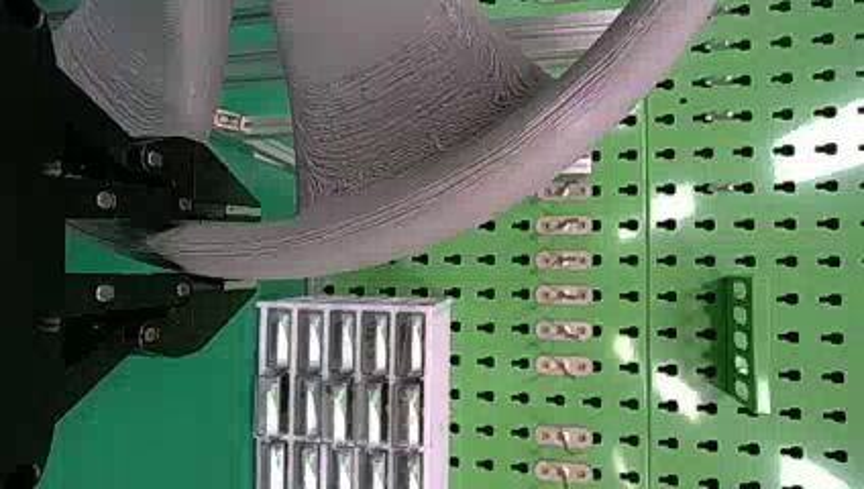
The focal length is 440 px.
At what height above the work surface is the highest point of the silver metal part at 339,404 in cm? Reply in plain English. Its top is 16.8 cm up.
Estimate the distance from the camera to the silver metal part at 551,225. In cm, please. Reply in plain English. About 63.3 cm from the camera.
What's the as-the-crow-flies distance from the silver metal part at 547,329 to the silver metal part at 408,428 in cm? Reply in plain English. It comes to 24.6 cm.
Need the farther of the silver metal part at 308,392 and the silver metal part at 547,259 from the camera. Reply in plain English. The more distant is the silver metal part at 547,259.
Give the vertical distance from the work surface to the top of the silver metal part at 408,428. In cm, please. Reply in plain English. It reaches 16.3 cm.
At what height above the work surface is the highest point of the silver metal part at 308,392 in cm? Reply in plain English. It reaches 15.8 cm.
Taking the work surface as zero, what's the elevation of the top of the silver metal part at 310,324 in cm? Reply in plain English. It reaches 15.3 cm.
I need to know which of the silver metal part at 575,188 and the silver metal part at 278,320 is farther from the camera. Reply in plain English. It would be the silver metal part at 575,188.
